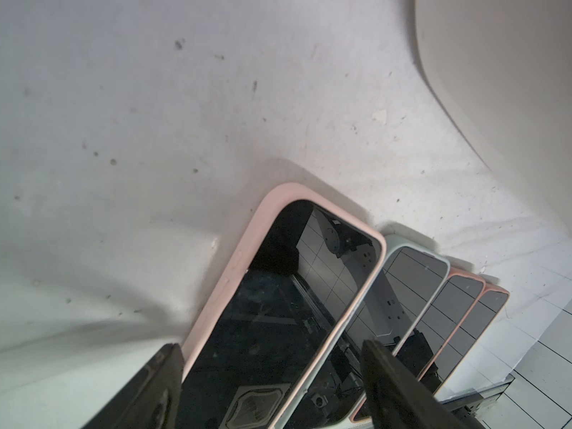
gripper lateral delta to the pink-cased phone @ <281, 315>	0.009 meters right
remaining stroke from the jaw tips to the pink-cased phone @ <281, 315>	0.021 meters
